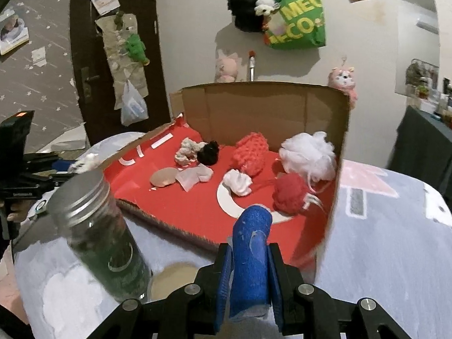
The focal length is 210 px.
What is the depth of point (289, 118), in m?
0.344
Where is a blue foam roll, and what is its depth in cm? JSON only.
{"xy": [250, 251], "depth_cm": 10.6}
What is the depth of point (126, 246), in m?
0.145
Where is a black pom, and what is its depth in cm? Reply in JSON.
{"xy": [209, 153], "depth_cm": 35.9}
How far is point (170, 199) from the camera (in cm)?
29.3
